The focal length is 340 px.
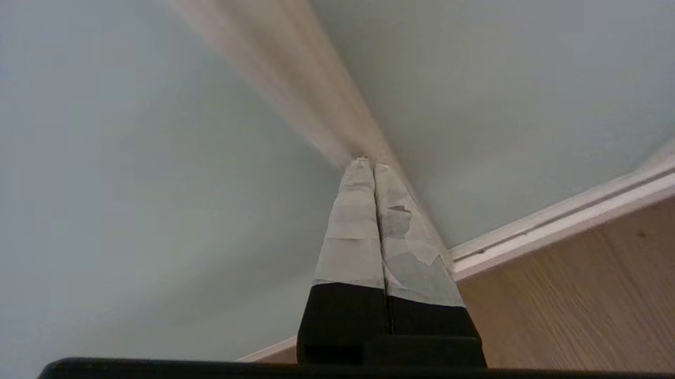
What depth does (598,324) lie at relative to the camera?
664mm

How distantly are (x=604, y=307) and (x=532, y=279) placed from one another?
0.13 m

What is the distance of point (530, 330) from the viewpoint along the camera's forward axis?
0.69 meters

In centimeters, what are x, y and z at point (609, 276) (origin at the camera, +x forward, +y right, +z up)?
(68.4, 55.2, -17.5)

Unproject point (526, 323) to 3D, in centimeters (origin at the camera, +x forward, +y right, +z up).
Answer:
(69.9, 38.9, -27.8)

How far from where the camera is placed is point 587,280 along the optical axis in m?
0.69

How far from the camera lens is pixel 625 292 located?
66.7 cm

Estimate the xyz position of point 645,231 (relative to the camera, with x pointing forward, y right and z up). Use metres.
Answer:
(0.689, 0.629, -0.083)

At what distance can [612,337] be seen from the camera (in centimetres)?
65.1

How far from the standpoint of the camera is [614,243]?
698 millimetres

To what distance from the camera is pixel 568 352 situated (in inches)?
26.10

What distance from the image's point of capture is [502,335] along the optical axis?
70.5 cm

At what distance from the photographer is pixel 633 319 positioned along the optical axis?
65.0 cm

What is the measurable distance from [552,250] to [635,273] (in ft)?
0.49
